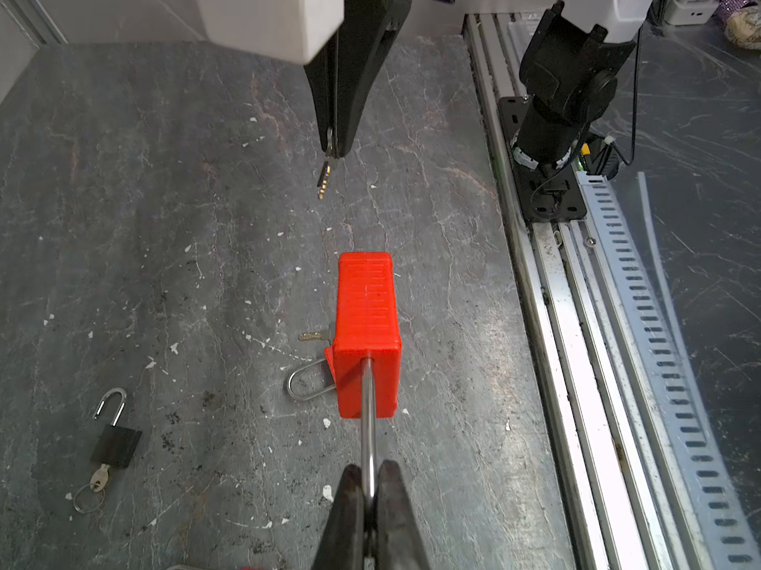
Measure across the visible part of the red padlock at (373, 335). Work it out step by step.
Real size ≈ 1.8 cm
Opposite edges: (334, 335), (400, 335)
Size in pixels = 400 - 334 = 66 px
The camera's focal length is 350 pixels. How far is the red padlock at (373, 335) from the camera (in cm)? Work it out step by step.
Distance from the camera = focal length × real size / size in pixels = 350 × 1.8 / 66 = 9.5 cm
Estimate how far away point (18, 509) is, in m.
0.284
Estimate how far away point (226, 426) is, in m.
0.310
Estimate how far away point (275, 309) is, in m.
0.359
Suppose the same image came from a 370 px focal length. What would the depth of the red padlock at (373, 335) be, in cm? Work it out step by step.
Distance from the camera = focal length × real size / size in pixels = 370 × 1.8 / 66 = 10.1 cm
